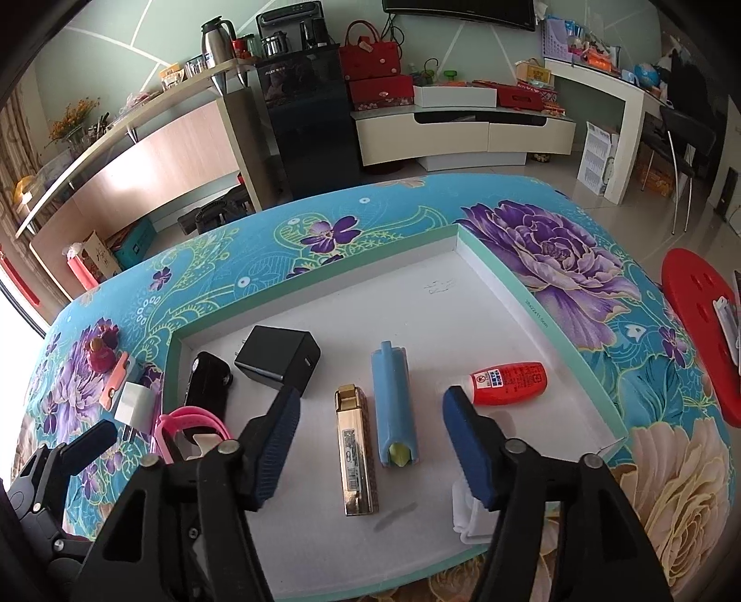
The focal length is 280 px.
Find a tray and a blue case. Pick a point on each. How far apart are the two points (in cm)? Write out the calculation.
Tray: at (433, 293), depth: about 23.9 cm
Blue case: at (394, 419), depth: about 13.8 cm
Offset across the image: about 8.4 cm
Depth offset = 23.9 - 13.8 = 10.1 cm
Total distance = sqrt(offset across the image^2 + depth offset^2) = sqrt(8.4^2 + 10.1^2) = 13.1 cm
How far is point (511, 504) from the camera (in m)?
0.050
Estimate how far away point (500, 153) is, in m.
1.228
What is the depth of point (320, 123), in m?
0.946
